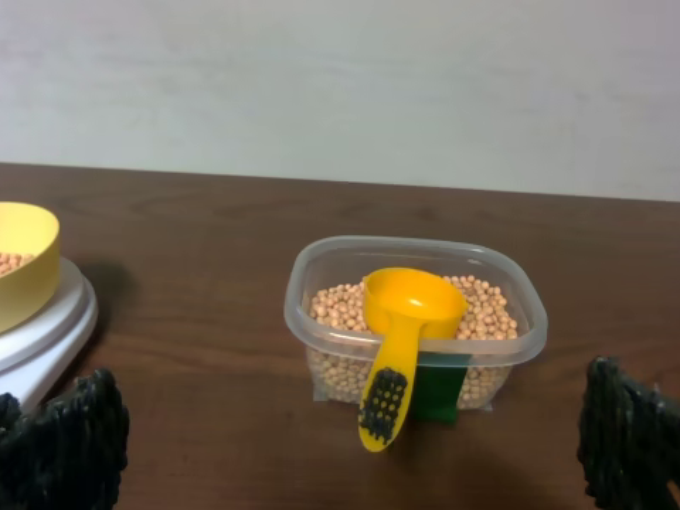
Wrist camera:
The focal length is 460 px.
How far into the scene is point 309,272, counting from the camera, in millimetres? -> ~312 millimetres
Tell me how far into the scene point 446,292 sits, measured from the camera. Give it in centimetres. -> ~30.1 centimetres
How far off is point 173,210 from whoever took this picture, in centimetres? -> ~52.7 centimetres
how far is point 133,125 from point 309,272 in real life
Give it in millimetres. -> ~399 millimetres
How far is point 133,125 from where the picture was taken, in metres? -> ~0.579 metres
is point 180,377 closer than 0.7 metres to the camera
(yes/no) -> Yes
